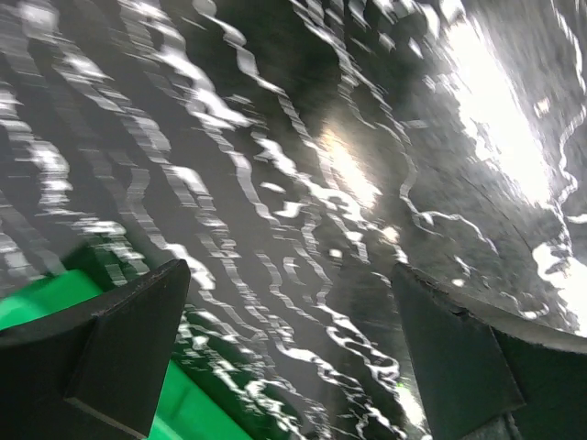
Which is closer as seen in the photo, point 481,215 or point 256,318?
point 481,215

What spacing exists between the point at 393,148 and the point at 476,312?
0.484 ft

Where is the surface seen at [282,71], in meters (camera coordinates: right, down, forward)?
(-0.008, -0.091, 0.214)

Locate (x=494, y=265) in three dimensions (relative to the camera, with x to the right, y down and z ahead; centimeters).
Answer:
(13.8, 2.9, 24.5)

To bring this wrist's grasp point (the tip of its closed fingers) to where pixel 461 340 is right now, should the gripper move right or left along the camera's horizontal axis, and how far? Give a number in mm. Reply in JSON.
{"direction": "right", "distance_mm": 44}

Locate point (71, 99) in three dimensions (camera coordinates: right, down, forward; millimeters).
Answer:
(-162, -90, 256)

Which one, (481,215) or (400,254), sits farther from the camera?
(400,254)

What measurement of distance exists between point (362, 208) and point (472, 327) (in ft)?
0.54

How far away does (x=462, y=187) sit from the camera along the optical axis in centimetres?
22.3

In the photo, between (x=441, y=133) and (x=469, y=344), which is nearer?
(x=469, y=344)

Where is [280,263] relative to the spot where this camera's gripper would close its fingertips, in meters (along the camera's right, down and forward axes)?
(-0.010, 0.013, 0.137)

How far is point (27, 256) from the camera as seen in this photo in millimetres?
356

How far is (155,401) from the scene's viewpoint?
0.384 feet

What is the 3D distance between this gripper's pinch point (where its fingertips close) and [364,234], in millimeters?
119

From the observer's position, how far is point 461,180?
22.1 cm

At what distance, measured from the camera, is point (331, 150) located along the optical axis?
0.23 m

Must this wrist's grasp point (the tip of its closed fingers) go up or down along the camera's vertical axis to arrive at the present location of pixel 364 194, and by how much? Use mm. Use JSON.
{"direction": "up", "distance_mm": 39}

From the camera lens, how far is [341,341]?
1.032 feet

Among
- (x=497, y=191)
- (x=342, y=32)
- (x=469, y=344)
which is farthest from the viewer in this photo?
(x=497, y=191)

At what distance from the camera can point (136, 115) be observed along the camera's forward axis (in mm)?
251

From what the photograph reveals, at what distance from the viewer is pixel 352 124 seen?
0.721 feet

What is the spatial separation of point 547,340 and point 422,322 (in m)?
0.05

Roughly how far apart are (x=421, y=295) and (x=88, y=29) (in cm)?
25.5

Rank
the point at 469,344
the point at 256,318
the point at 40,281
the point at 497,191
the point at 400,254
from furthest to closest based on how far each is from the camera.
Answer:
the point at 40,281
the point at 256,318
the point at 400,254
the point at 497,191
the point at 469,344

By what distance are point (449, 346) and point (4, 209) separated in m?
0.39

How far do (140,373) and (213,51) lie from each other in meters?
0.19

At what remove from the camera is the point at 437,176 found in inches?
8.80
